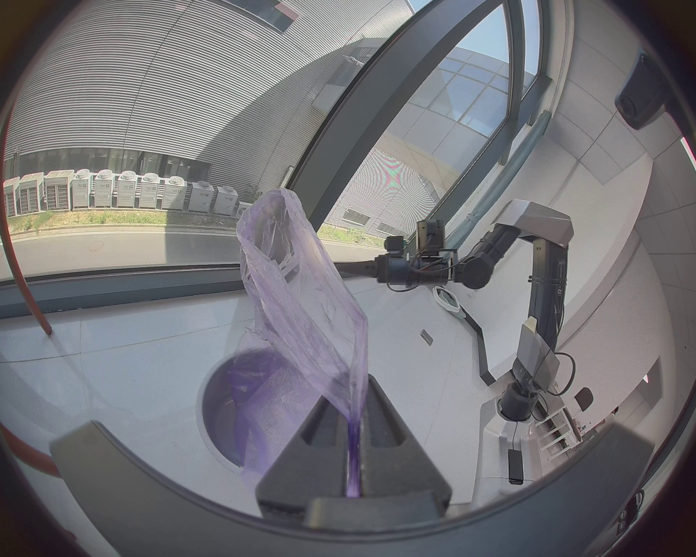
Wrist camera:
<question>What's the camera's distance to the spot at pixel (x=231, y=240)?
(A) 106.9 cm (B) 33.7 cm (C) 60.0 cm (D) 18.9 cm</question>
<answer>C</answer>
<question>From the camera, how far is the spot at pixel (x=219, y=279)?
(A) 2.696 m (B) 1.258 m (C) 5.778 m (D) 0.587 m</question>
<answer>D</answer>
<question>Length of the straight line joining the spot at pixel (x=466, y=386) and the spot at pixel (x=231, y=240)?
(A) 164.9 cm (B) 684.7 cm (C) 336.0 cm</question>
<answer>A</answer>
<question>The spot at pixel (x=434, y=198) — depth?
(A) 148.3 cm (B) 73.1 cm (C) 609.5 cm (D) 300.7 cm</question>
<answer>A</answer>
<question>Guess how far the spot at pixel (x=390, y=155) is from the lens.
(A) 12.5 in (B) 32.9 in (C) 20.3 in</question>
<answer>B</answer>
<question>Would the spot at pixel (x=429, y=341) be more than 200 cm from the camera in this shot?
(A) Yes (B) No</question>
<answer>B</answer>
